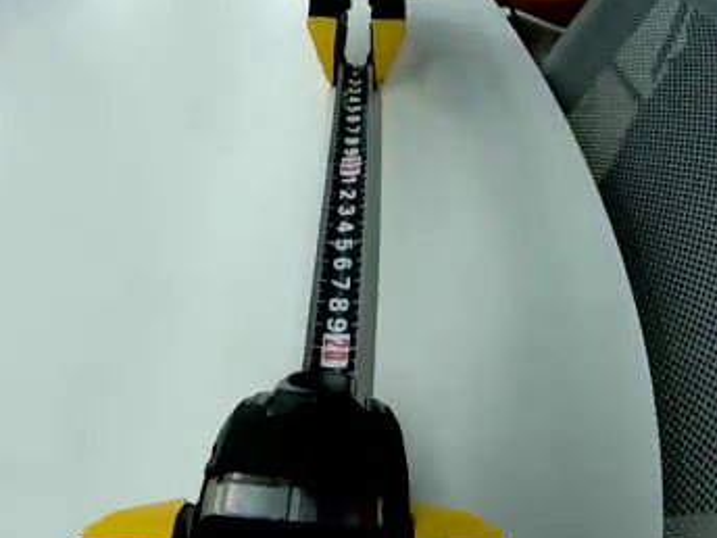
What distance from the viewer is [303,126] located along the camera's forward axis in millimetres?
265

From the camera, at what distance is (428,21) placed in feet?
1.189

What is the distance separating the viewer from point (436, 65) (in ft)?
1.028

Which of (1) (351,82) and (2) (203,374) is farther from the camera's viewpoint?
(1) (351,82)

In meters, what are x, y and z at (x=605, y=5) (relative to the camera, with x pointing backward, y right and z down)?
(-0.254, 0.193, -0.202)

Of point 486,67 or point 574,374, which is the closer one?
point 574,374

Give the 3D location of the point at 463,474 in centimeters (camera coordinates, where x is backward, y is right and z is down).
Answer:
(-15.3, 4.2, 7.7)

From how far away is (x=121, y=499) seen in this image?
0.454 ft

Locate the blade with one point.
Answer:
(342, 213)

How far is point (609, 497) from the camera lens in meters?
0.146

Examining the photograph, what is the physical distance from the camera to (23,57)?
1.235ft

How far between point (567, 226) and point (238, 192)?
7.16 inches

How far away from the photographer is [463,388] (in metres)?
0.173

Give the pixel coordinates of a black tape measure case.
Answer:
(286, 526)

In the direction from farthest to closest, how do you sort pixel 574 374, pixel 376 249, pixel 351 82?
pixel 351 82
pixel 376 249
pixel 574 374

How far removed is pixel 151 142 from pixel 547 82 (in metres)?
0.308

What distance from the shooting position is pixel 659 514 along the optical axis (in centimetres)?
14.0

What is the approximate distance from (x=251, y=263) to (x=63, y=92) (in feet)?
0.932

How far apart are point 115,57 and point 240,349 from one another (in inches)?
13.27
